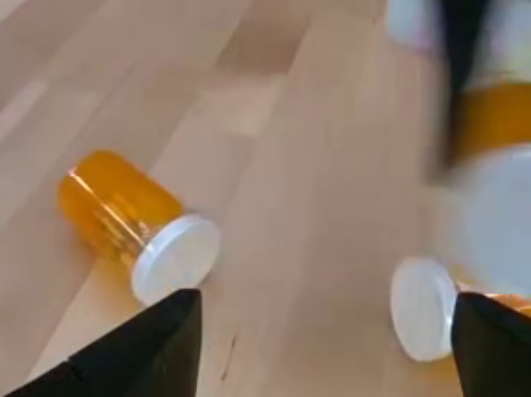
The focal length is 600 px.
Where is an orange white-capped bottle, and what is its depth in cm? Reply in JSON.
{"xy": [146, 234], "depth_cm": 25.2}
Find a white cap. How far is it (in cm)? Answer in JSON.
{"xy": [179, 258], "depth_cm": 25.5}
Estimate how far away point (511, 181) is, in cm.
15.7
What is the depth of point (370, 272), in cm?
30.3
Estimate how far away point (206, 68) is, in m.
0.393
